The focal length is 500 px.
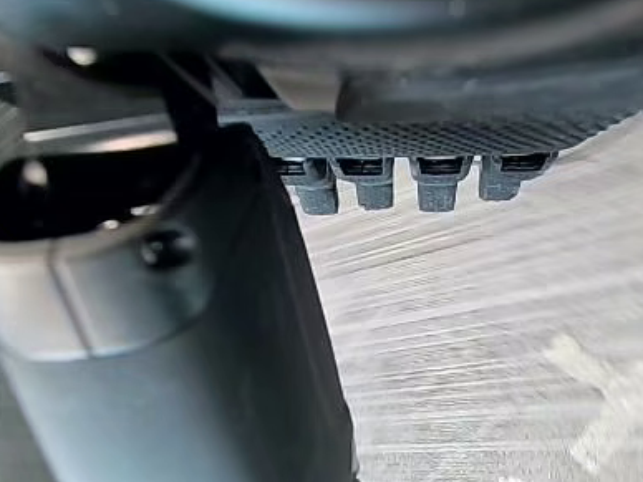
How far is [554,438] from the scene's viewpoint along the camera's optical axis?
59.3 cm

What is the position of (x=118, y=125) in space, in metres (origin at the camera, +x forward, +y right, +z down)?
(0.057, -0.020, -0.011)

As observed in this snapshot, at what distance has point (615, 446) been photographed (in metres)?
0.549

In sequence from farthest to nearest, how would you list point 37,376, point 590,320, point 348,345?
point 348,345 > point 590,320 > point 37,376

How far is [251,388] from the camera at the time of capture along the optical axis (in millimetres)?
60

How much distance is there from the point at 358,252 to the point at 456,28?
0.717 metres

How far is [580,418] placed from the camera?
0.574 meters

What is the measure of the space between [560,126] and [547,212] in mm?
578

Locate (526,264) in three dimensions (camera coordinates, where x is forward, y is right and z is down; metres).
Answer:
(0.612, 0.261, 0.029)

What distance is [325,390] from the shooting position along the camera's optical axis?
75mm

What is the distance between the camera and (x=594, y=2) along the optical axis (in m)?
0.047

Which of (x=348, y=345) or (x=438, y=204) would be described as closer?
(x=438, y=204)

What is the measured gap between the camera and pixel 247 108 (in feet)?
0.224

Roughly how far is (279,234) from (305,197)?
0.225 feet

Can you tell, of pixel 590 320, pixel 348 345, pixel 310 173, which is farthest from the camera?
pixel 348 345

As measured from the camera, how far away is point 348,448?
0.278 feet

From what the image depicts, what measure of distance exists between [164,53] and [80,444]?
0.039 m

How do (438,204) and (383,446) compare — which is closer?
(438,204)

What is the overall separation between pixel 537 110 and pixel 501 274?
0.608 m

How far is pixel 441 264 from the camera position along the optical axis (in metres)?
0.683

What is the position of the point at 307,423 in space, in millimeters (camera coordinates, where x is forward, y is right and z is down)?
(69, -2, 26)

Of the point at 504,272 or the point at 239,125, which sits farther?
the point at 504,272

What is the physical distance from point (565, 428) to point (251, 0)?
67.5 cm
